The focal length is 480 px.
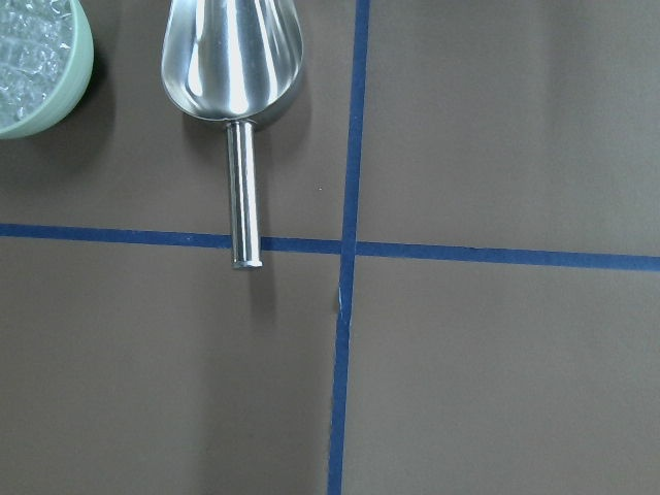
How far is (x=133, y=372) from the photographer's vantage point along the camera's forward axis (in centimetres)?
35.2

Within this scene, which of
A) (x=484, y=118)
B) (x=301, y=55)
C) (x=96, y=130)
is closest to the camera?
(x=301, y=55)

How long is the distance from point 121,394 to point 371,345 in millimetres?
189

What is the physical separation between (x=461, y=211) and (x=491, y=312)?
0.073 m

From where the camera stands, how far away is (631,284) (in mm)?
324

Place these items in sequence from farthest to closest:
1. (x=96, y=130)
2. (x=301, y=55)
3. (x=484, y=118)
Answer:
(x=96, y=130)
(x=484, y=118)
(x=301, y=55)

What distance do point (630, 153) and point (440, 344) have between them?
18.6cm

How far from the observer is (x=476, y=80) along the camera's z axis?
34.0cm

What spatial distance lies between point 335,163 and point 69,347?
0.242 meters

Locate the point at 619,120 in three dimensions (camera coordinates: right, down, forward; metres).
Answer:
(0.200, -0.087, 0.330)

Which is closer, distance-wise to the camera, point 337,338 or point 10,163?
point 337,338

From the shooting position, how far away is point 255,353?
1.131ft

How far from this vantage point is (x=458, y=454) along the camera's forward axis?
328 mm

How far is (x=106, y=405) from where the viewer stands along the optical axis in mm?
353

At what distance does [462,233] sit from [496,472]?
0.166 meters

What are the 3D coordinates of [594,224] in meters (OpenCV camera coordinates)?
(0.181, -0.015, 0.328)

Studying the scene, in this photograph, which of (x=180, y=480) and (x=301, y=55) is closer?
(x=301, y=55)

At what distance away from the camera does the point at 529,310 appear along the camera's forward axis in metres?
0.329

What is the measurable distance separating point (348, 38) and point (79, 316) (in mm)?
287

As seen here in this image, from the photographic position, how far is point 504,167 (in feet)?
1.100

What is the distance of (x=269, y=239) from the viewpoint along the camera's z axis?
0.348 m

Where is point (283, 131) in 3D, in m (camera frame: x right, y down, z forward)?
(-0.035, -0.084, 0.350)

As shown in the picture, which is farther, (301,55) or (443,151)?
(443,151)
